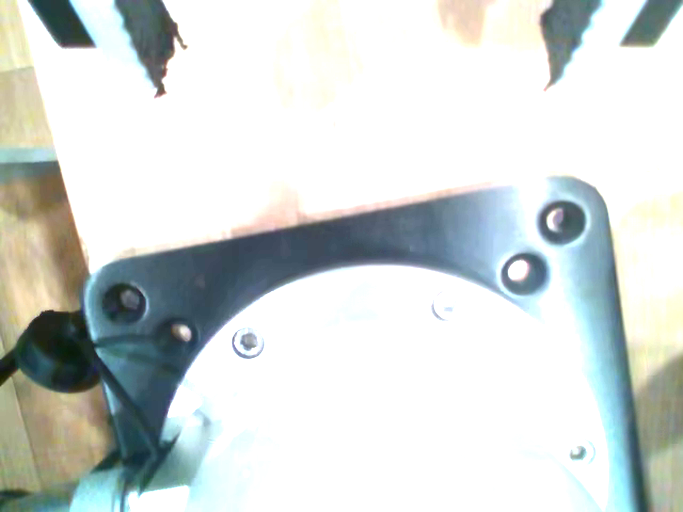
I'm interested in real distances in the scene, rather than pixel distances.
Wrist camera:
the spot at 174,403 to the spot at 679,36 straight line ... 0.167 meters
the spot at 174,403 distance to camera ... 0.177 meters
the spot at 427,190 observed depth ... 0.182 meters
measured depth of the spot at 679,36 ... 0.174 meters
